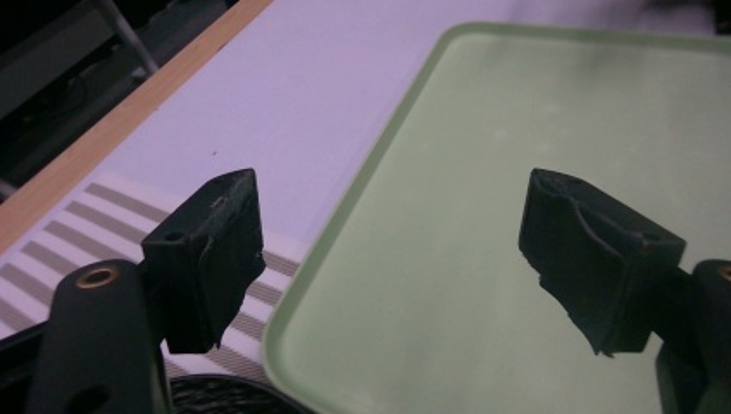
- foreground pick, the surface at 319,42 vs the pale green tray located at 483,130: the pale green tray located at 483,130
- the surface at 416,73-the surface at 252,47 closer to camera: the surface at 416,73
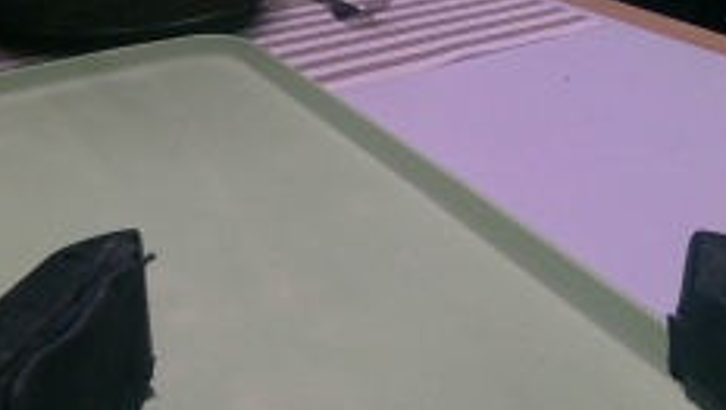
- foreground pick, the surface at 323,311 vs the surface at 436,35: the surface at 323,311
- the surface at 564,358-the surface at 649,145 closer to camera: the surface at 564,358
